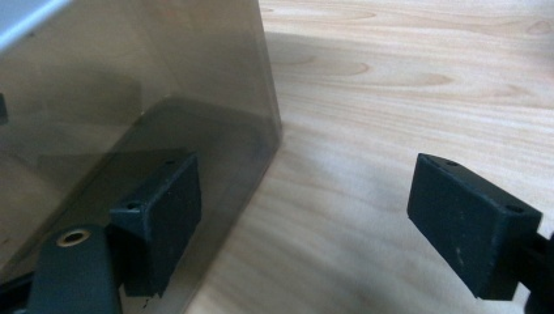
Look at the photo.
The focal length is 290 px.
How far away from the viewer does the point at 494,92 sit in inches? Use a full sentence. Measured from the camera, the point at 494,92 is 6 inches away.
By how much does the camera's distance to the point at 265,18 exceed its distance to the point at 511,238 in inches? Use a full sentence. From the viewpoint, the point at 265,18 is farther than the point at 511,238 by approximately 8 inches.
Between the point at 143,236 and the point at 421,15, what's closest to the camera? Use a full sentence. Of the point at 143,236 and the point at 421,15, the lower depth value goes to the point at 143,236.
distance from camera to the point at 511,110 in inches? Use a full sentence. From where the picture was taken, the point at 511,110 is about 6 inches away.
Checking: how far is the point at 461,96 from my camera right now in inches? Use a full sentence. The distance from the camera to the point at 461,96 is 6 inches.
